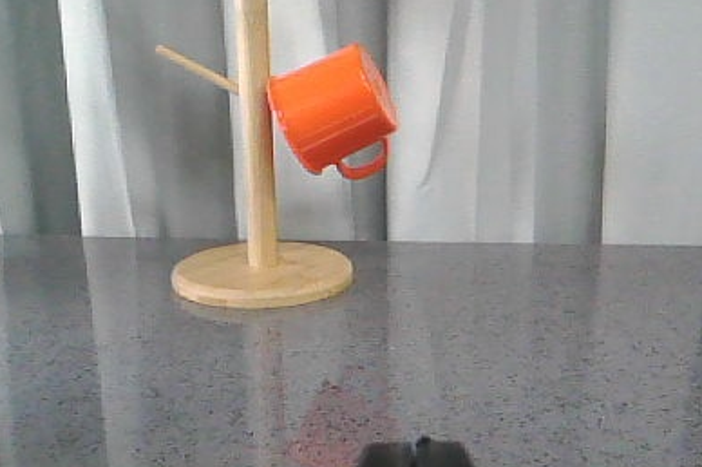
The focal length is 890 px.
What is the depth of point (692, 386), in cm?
48.8
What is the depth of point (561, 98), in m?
0.746
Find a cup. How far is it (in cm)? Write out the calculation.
Pixel: (333, 105)
Endpoints: (314, 61), (363, 178)
Span in pixels = √((363 − 314)² + (178 − 61)²) = 127 px
Physical span ≈ 9.1 cm
Depth = focal length × physical span ÷ span in pixels = 890 × 9.1 ÷ 127 = 63.8 cm
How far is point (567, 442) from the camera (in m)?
0.426
